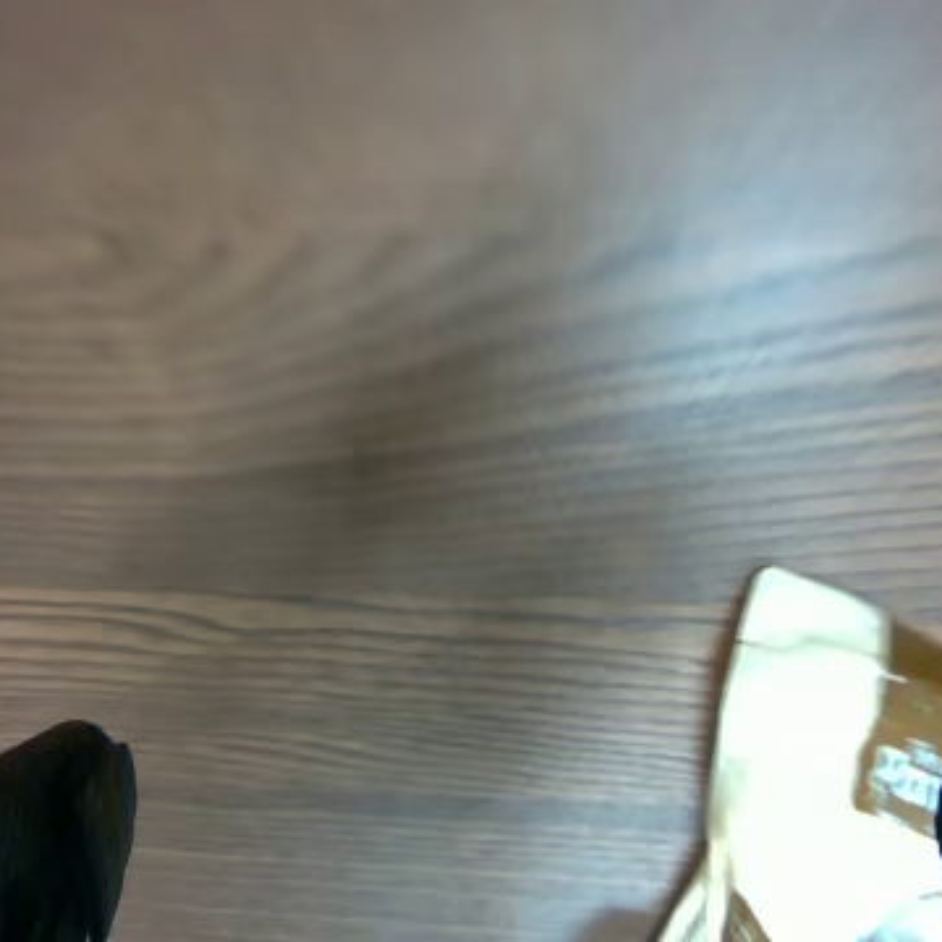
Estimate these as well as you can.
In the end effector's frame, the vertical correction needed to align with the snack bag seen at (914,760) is 123 millimeters down.
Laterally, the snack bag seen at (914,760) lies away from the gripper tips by 120 millimeters to the right.
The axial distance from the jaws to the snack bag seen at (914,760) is 126 millimeters.
